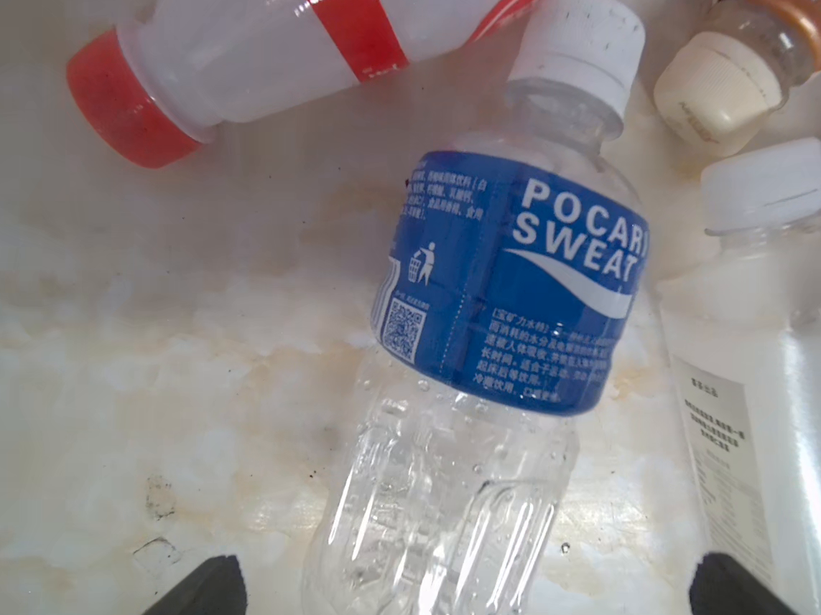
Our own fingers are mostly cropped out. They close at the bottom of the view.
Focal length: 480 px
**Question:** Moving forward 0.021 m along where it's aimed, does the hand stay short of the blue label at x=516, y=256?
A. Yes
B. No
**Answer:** A. Yes

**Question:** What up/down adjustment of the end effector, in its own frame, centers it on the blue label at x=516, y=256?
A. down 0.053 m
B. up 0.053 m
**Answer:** B. up 0.053 m

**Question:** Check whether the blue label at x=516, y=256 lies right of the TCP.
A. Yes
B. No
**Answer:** A. Yes

